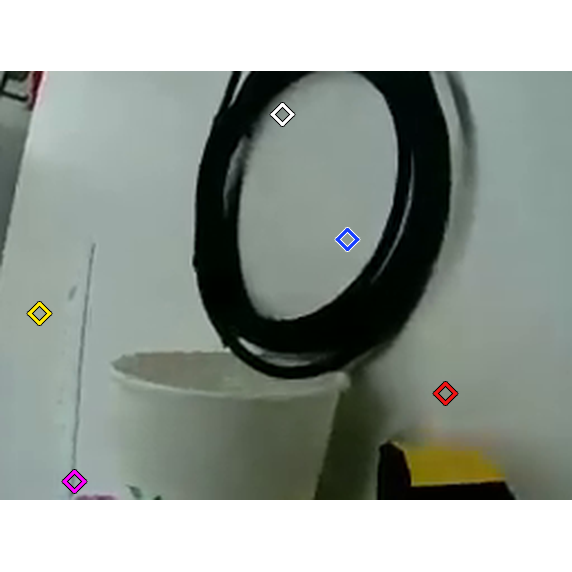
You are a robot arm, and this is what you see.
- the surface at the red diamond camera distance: 5 inches
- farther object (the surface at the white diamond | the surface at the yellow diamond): The surface at the yellow diamond
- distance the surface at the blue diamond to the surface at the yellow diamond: 18 inches
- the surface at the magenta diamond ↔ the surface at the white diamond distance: 12 inches
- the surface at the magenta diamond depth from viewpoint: 13 inches
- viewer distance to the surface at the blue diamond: 6 inches
